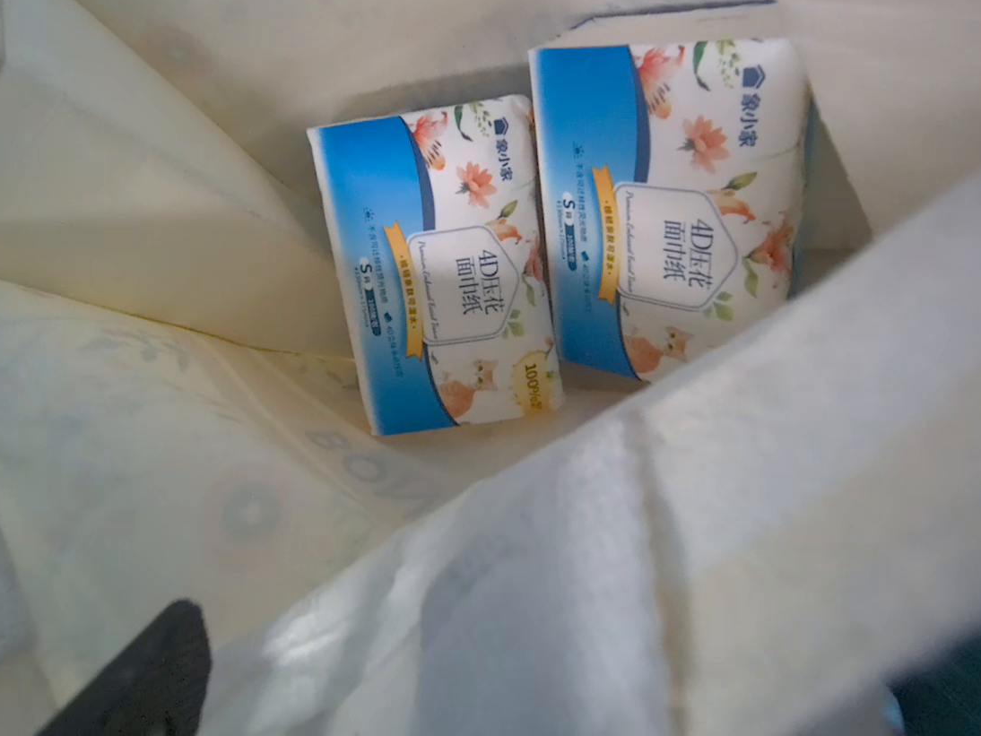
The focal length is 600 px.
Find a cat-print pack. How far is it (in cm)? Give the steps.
Location: (427, 179)
Endpoints: (418, 111), (468, 423)
Apparent size = sqrt((468 - 418)^2 + (423 - 111)^2) = 316 px
True size: about 11.7 cm
Depth = focal length * true size / apparent size = 600 * 11.7 / 316 = 22.2 cm
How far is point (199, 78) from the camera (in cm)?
23.6
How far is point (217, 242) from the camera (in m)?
0.244
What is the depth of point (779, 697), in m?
0.075
